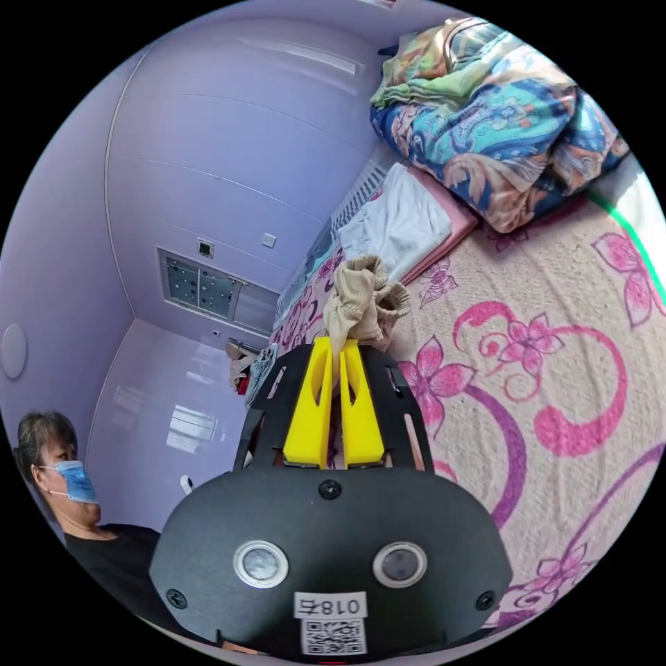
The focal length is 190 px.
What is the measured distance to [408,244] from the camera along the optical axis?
0.30m

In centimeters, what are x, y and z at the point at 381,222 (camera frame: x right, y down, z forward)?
(11.2, -29.0, 42.8)

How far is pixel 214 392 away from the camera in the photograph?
2547 mm

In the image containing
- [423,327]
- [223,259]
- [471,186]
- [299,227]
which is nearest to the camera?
[471,186]

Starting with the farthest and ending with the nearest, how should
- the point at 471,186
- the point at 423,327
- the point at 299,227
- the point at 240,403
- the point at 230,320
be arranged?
the point at 240,403 > the point at 230,320 > the point at 299,227 > the point at 423,327 > the point at 471,186

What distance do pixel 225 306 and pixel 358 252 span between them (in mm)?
2101

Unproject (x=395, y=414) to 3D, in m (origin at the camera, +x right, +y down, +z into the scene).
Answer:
(0.023, 0.030, 0.072)

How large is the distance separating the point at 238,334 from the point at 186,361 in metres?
1.07

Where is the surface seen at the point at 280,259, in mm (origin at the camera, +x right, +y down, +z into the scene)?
(-470, -675, 1543)

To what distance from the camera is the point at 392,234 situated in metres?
0.32

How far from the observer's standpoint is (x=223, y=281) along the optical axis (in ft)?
5.71

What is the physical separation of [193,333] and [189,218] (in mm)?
1888

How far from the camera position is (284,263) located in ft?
5.18

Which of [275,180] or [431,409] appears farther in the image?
[275,180]

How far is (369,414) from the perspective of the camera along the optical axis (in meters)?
0.07

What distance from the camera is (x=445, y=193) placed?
270mm

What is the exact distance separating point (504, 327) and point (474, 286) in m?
0.07

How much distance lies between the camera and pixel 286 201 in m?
1.12

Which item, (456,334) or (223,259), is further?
(223,259)

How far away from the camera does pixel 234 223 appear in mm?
1237

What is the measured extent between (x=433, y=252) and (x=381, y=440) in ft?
1.01

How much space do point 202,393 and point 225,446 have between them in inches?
32.83

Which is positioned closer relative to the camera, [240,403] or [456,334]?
[456,334]
